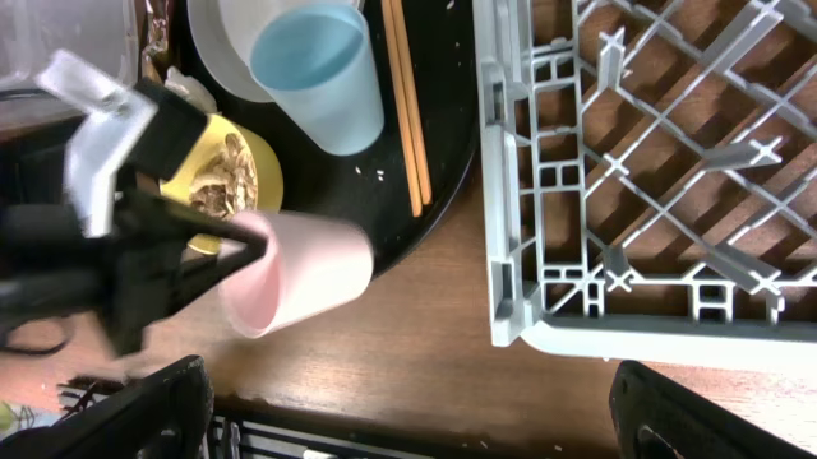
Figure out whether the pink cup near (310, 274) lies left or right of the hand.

Should be left.

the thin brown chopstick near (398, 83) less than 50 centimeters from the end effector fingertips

yes

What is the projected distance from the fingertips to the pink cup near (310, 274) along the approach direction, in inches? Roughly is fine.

6 inches or so.

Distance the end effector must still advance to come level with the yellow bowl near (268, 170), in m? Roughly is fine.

It's 0.27 meters.

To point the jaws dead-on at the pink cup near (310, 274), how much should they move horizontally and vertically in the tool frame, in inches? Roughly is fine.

It's 2 inches left and 3 inches down.

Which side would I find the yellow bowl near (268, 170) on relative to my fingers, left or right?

Left, judging by the image.

